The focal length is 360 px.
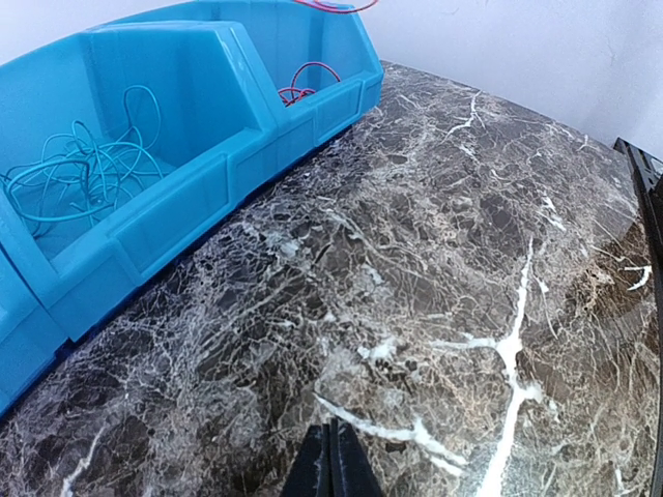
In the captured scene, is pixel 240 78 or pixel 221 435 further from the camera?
pixel 240 78

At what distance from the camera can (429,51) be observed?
527 mm

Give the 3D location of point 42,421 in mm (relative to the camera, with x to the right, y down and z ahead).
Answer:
(-131, 80, 116)

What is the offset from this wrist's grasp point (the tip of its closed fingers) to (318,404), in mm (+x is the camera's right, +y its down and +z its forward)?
(-4, 11, 48)

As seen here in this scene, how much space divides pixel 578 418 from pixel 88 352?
0.245m

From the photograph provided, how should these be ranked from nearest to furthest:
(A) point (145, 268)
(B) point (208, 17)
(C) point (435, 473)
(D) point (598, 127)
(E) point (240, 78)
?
(C) point (435, 473) → (A) point (145, 268) → (E) point (240, 78) → (B) point (208, 17) → (D) point (598, 127)

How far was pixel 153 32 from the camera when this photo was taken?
182mm

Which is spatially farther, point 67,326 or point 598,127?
point 598,127

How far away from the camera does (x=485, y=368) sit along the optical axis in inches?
6.00

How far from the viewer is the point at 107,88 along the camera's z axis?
248 mm

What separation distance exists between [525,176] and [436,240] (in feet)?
0.472

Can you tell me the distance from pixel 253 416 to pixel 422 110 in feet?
1.156

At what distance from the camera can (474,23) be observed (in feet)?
1.483

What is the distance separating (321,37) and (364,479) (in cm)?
32.7

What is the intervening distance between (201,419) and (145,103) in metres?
0.222

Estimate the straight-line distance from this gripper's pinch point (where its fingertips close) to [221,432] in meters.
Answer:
0.060

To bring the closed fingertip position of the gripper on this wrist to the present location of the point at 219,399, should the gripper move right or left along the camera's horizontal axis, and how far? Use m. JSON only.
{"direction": "left", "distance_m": 0.047}

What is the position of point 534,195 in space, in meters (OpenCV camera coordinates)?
(0.177, -0.046, 0.260)

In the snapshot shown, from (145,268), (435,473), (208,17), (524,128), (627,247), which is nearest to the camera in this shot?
(435,473)

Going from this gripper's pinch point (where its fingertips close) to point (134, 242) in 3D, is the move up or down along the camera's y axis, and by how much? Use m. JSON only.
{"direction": "up", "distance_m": 0.057}

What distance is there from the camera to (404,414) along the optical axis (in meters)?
0.137

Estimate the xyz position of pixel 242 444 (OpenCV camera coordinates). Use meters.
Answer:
(-0.032, 0.078, 0.125)

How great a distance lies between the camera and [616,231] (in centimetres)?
23.6

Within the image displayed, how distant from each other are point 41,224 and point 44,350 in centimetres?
14.5

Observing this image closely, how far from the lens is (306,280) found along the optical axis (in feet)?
0.617

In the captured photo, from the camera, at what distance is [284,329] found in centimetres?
16.6
